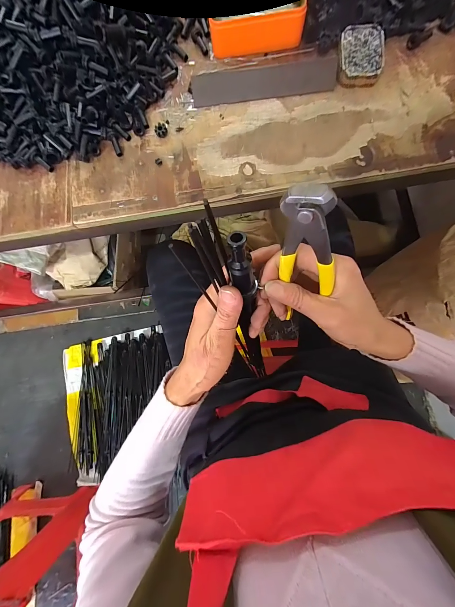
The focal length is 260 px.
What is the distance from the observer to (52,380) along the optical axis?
1.106 m

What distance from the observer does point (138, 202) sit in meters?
0.398

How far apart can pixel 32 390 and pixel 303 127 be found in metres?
1.342

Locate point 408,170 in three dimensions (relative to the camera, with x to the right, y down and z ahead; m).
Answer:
(0.261, -0.192, 0.376)

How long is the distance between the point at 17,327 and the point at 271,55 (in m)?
1.306

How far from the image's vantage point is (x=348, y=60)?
1.259 ft

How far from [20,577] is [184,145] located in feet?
3.700

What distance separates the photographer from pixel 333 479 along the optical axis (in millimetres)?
201

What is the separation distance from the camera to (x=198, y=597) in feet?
0.486

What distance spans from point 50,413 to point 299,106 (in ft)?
4.392

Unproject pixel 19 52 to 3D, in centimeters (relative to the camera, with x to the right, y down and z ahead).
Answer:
(-30.2, -36.5, 37.8)

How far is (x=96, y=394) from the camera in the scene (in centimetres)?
106.2

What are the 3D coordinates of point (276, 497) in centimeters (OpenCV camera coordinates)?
(3.8, 15.1, 20.3)

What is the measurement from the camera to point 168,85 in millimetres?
421

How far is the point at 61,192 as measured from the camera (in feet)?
1.338

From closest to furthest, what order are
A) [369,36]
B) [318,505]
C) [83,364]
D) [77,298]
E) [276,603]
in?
[276,603], [318,505], [369,36], [77,298], [83,364]

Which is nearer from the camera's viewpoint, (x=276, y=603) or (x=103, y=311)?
(x=276, y=603)

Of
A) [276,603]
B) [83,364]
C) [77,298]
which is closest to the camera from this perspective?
[276,603]

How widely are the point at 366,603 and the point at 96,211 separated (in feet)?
1.590

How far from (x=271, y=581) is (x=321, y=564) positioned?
1.32 inches

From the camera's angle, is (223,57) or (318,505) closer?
(318,505)

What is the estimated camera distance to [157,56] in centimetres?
41.6

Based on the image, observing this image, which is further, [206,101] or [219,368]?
[206,101]
